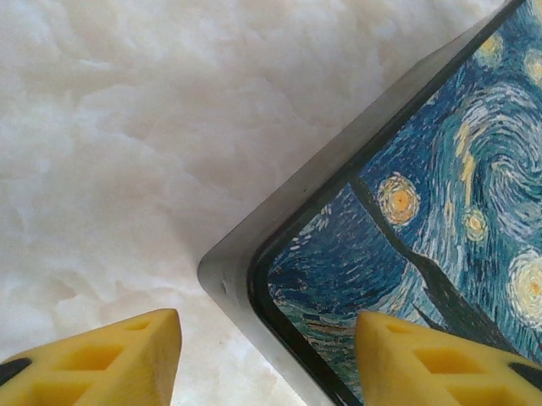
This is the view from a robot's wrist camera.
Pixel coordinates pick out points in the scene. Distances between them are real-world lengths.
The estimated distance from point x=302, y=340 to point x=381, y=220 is 45 mm.
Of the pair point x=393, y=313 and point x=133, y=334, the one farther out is point x=393, y=313.
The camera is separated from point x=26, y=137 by 147 mm.
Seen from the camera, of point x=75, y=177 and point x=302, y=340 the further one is point x=75, y=177.
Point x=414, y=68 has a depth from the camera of 229 mm.
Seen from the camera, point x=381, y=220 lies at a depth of 107 mm.
